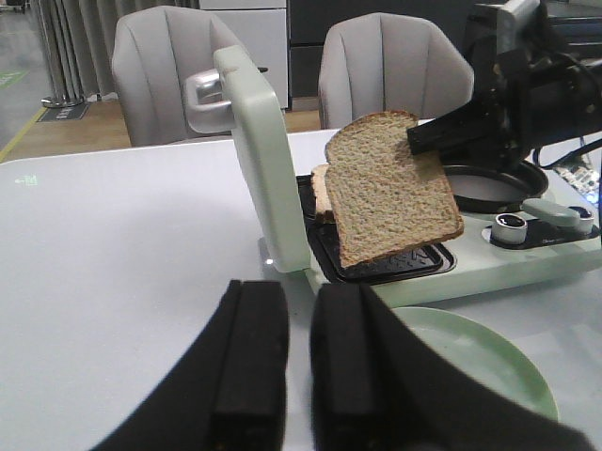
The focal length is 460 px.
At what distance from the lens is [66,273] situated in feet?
1.798

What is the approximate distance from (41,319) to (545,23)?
54.0cm

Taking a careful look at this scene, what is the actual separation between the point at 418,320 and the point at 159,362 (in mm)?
247

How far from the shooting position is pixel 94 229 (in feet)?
2.084

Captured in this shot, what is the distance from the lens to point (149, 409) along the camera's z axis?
0.067m

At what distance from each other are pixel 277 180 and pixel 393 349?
0.273 m

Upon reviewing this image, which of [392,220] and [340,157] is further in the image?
[340,157]

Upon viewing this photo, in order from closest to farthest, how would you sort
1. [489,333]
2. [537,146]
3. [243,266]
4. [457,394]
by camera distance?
1. [457,394]
2. [537,146]
3. [489,333]
4. [243,266]

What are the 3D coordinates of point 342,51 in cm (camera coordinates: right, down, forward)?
(12.3, -46.1, 138.8)

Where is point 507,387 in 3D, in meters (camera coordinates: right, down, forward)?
(0.174, 0.155, 0.393)

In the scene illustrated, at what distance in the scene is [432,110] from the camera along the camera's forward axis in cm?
145.3

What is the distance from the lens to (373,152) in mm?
427

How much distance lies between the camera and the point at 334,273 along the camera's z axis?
0.450m

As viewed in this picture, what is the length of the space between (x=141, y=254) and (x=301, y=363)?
26.9 cm

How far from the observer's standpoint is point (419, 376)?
7.5cm

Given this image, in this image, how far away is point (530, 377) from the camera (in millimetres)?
389

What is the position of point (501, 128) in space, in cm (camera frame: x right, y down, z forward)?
(15.4, -5.9, 35.7)

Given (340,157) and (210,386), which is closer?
(210,386)

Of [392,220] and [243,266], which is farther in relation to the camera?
[243,266]

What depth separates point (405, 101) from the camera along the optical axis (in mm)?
1470

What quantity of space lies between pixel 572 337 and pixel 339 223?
0.838ft

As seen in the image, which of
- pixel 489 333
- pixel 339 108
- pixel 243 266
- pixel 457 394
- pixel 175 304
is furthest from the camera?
pixel 339 108

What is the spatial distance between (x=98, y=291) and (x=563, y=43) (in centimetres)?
51.0
